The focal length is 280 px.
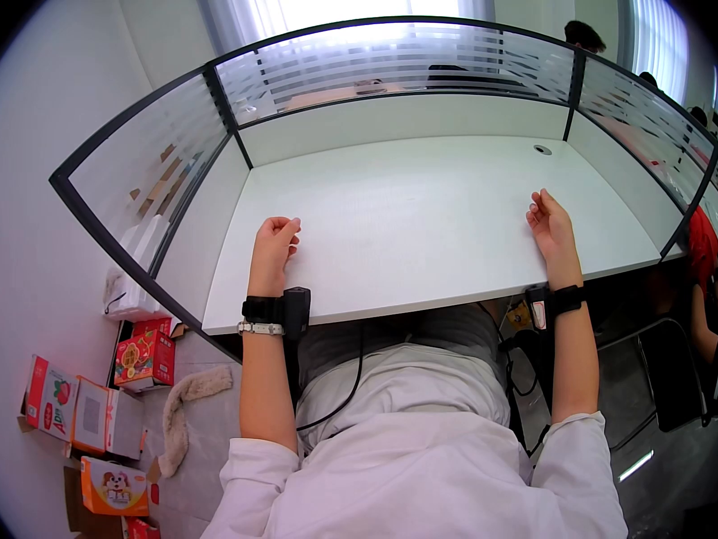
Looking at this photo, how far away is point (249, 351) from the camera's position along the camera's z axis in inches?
13.34

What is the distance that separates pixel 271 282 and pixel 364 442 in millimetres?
244

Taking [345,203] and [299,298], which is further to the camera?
[345,203]

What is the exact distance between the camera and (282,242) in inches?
15.49

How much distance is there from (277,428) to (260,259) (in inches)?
9.24

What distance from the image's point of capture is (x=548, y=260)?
0.37 meters

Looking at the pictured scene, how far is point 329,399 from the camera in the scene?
0.40m

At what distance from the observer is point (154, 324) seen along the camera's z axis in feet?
4.52

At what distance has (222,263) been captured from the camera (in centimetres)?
51.3

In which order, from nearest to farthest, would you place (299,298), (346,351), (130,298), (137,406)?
(299,298) < (346,351) < (137,406) < (130,298)

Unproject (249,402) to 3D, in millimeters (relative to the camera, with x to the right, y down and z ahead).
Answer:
(-143, 172, 310)

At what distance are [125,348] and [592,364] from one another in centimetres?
190.7

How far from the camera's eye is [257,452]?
264 millimetres

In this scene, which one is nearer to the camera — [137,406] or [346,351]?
[346,351]

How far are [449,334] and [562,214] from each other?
303 millimetres

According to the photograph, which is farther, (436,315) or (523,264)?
(523,264)

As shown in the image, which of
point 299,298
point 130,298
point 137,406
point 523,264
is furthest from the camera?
point 130,298

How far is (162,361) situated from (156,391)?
0.20 m

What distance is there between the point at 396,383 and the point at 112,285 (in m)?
1.66

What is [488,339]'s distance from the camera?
484 millimetres

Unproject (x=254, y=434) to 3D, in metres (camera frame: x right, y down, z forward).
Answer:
(-0.138, 0.216, 0.298)

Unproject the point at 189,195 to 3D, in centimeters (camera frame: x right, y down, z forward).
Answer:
(-30.7, -13.9, 42.1)

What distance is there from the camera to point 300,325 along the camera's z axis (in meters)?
0.36
